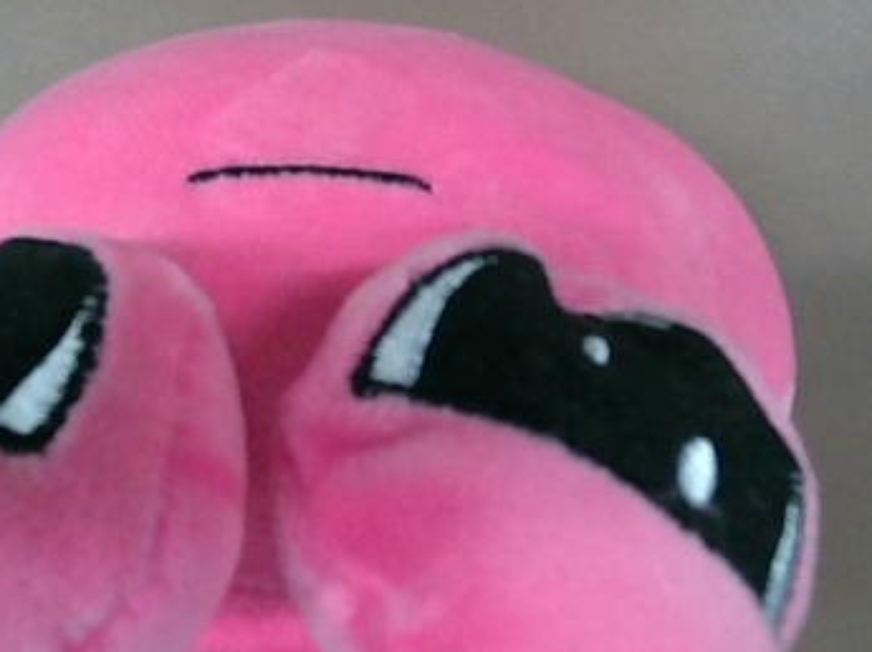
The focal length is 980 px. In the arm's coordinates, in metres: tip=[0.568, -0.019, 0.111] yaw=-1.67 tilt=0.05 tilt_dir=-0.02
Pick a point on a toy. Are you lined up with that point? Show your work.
Toy: pixel (317, 387)
Spot straight below the gripper: (323, 615)
Error right in the picture ≈ 0.002 m
Error up in the picture ≈ 0.046 m
Picture right, in the arm's axes = (cos(yaw), sin(yaw)) = (cos(-1.67), sin(-1.67)) = (-0.099, -0.995)
Picture up, in the arm's axes = (-sin(yaw), cos(yaw)) = (0.995, -0.099)
Move = error right × picture right + error up × picture up = 0.002 × (-0.099, -0.995) + 0.046 × (0.995, -0.099) = (0.046, -0.007) m
New position = tip + move = (0.568, -0.019) + (0.046, -0.007) = (0.614, -0.026) m
Length of the move = √(0.046² + (-0.007)²) = 0.047 m
Lined up (within 0.02 m)? 0.047 ≥ 0.02, so no
